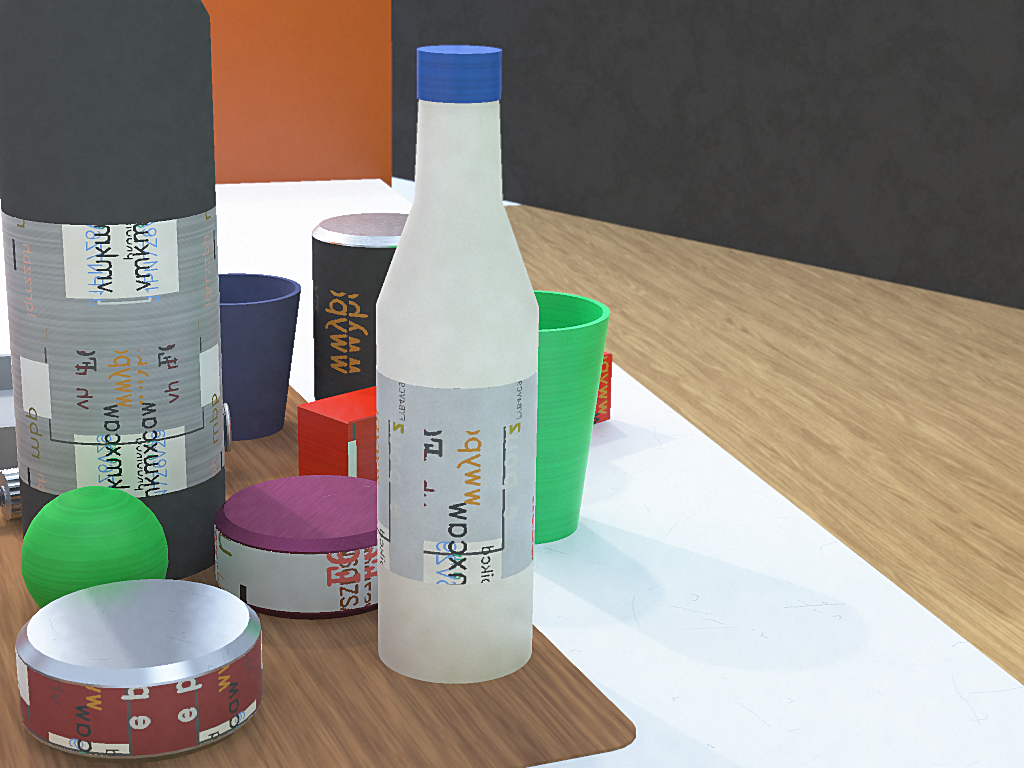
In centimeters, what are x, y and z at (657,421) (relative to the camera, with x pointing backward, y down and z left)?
(-97.2, 2.1, -8.1)

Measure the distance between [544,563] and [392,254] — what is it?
0.687ft

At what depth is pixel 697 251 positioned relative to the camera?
492.7 centimetres

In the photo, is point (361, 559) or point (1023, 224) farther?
point (1023, 224)

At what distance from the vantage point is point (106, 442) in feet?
2.341

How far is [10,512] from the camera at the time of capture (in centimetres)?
79.7

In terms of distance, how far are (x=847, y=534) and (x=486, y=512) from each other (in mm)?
2262

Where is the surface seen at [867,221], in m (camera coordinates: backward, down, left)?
(-4.605, -0.430, -0.940)

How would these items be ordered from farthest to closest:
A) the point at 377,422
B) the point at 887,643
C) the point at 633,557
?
the point at 633,557, the point at 887,643, the point at 377,422

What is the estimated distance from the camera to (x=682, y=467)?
2.944 ft

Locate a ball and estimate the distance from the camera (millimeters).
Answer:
[91,543], 663 millimeters

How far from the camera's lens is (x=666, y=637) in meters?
0.697

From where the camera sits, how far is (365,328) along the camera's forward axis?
0.909 meters

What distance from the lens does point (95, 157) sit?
68.1 cm

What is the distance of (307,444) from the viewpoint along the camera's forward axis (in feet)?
2.812

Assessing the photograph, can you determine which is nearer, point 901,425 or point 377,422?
point 377,422

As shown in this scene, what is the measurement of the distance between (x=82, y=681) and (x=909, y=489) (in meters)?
2.593

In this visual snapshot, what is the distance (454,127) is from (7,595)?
0.284m
